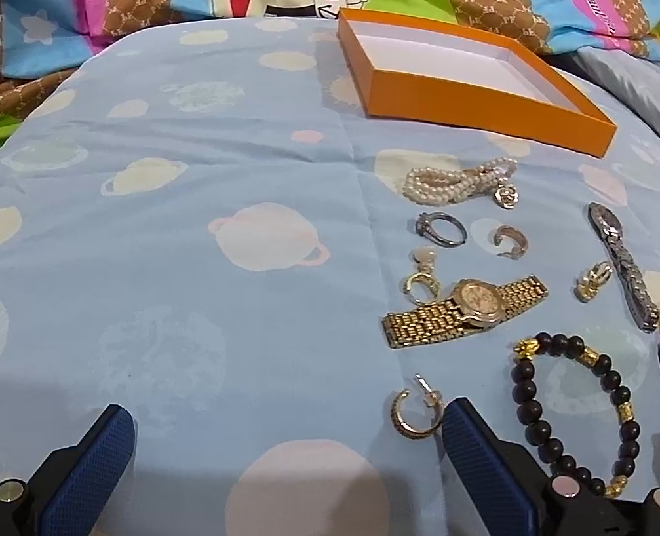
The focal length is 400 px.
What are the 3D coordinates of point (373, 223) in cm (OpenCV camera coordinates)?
(1.9, -2.0, 18.0)

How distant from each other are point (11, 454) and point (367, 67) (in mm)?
276

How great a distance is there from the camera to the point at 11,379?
10.9cm

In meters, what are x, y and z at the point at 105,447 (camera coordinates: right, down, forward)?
(-0.057, 0.046, 0.085)

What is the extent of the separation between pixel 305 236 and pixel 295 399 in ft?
0.239

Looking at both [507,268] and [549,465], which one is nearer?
[549,465]

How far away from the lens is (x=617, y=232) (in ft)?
0.639

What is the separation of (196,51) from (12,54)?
0.320 metres

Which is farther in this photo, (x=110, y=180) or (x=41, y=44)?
(x=41, y=44)

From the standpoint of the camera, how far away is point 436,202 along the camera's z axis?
0.629ft

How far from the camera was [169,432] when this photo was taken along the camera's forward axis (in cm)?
10.9

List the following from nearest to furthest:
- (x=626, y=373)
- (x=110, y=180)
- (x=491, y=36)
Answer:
(x=626, y=373) < (x=110, y=180) < (x=491, y=36)

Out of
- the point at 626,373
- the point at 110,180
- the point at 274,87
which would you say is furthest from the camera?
the point at 274,87

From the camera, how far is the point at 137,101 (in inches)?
9.72

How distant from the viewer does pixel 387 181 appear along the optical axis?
20.1 centimetres

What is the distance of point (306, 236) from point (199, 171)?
0.233ft

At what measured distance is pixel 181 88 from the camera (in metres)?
0.262

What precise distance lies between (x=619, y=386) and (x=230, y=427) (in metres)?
0.151

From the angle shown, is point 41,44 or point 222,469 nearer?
point 222,469

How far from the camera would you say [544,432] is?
0.115 metres

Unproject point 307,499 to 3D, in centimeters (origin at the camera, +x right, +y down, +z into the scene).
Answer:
(-0.5, 6.5, 10.1)

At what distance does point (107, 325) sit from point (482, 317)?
0.140m

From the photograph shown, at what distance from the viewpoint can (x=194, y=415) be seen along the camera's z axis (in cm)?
11.4
